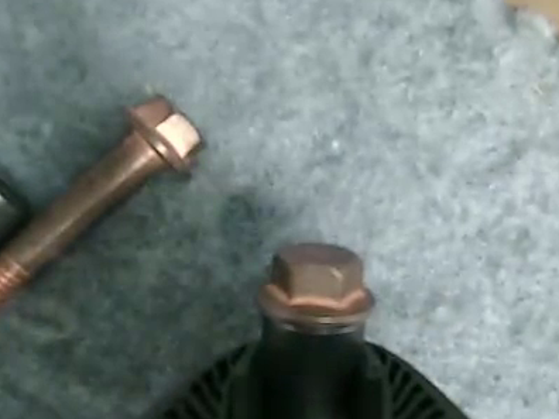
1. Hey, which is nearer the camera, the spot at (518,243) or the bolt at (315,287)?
The bolt at (315,287) is closest.
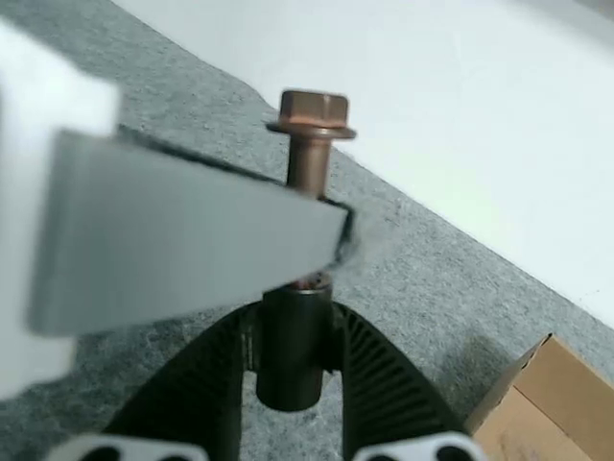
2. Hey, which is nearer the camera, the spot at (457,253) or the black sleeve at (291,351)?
The black sleeve at (291,351) is closest.
